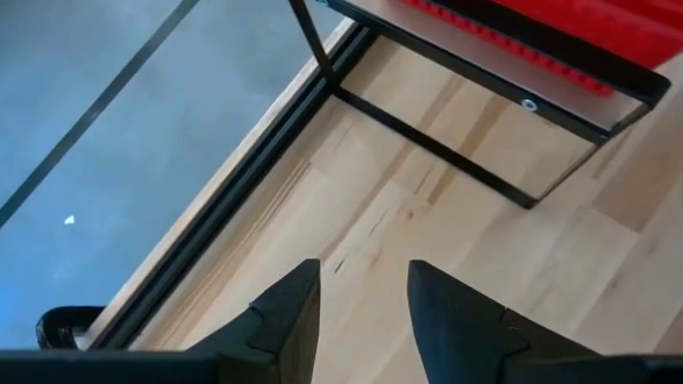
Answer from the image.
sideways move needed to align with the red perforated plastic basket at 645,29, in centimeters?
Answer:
With respect to the gripper tips, the lateral displacement of the red perforated plastic basket at 645,29 is 9.2 centimeters to the right.
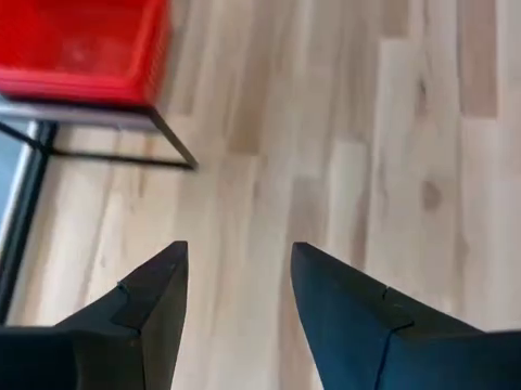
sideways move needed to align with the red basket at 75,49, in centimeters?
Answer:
With respect to the gripper tips, the lateral displacement of the red basket at 75,49 is 13.8 centimeters to the left.
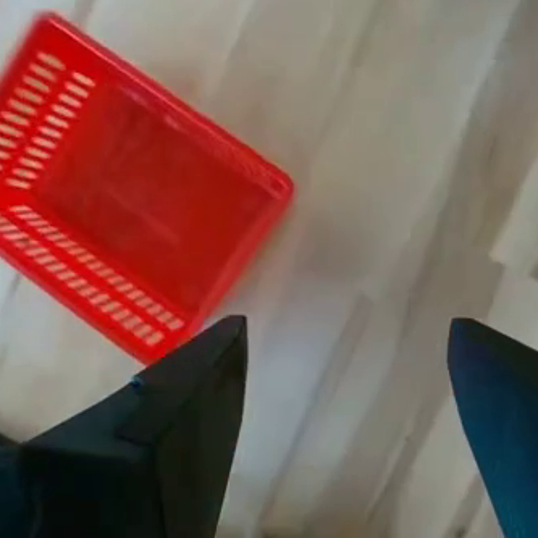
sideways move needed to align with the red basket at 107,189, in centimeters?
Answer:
With respect to the gripper tips, the lateral displacement of the red basket at 107,189 is 13.0 centimeters to the left.
